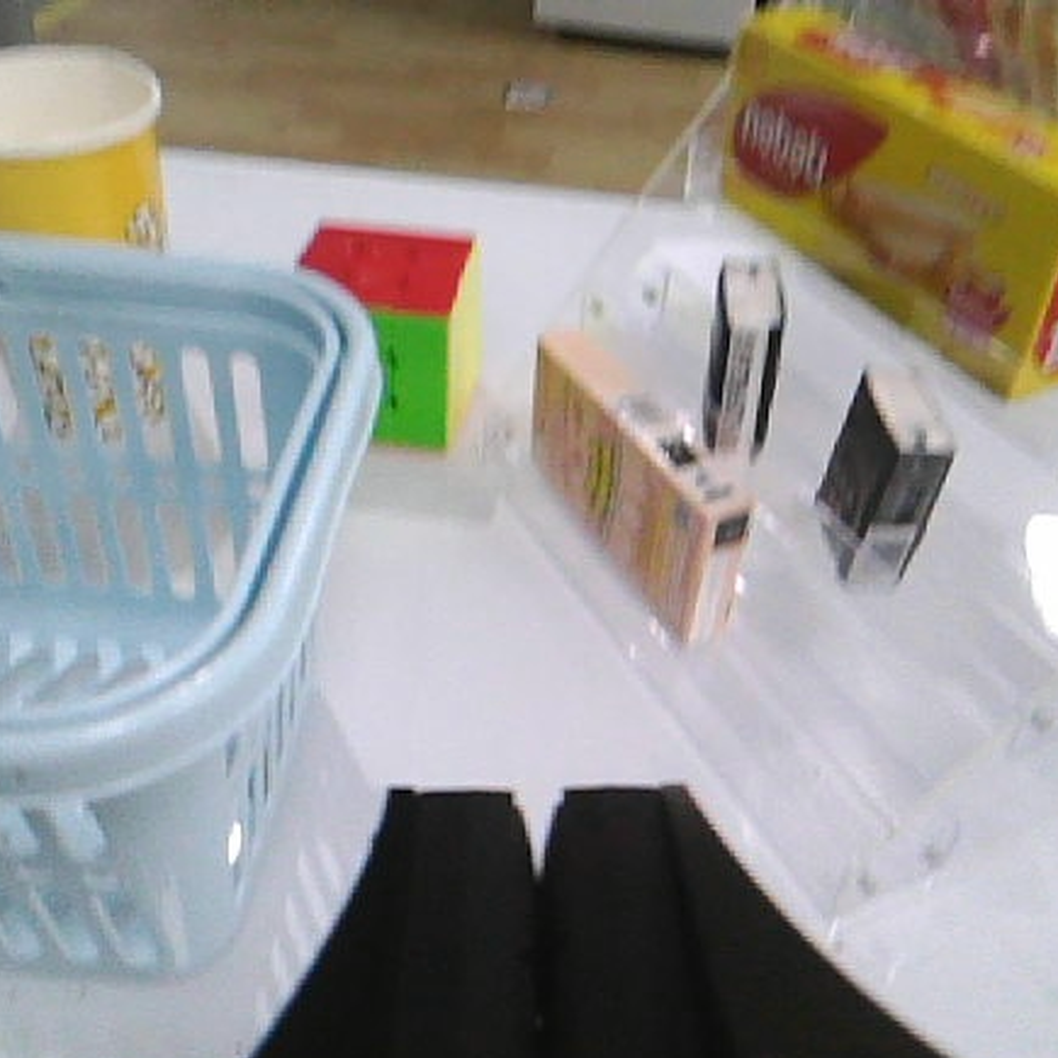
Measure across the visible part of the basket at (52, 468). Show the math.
True size ≈ 25.0 cm
Opposite edges: (25, 967), (67, 246)
Apparent size = sqrt((67 - 25)^2 + (967 - 246)^2) = 722 px
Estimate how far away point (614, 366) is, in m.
0.558
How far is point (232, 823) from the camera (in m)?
0.378
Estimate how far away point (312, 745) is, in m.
0.498
